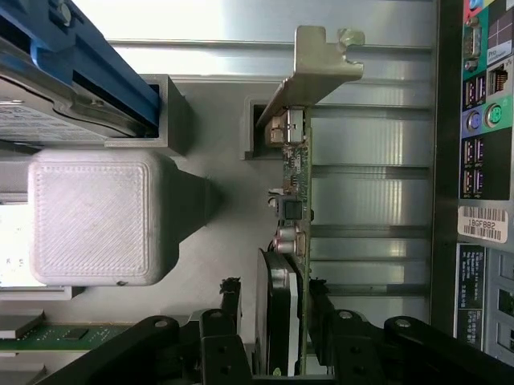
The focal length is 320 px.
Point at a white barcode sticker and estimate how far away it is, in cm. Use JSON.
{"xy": [485, 224], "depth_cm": 17.1}
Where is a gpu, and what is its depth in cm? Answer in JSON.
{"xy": [292, 185], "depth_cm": 14.6}
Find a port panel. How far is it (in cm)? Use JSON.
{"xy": [485, 121], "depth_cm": 17.2}
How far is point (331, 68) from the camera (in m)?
0.084
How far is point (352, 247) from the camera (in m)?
0.210
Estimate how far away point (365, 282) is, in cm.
21.1
